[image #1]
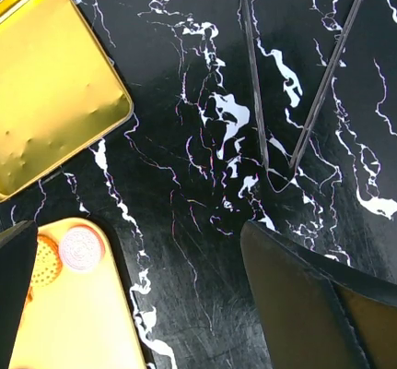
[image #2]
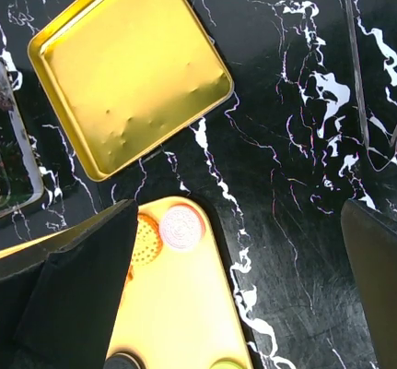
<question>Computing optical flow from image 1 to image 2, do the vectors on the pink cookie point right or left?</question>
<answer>right</answer>
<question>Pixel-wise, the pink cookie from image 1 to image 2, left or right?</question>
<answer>right</answer>
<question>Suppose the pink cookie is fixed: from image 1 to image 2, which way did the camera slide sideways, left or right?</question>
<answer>left</answer>
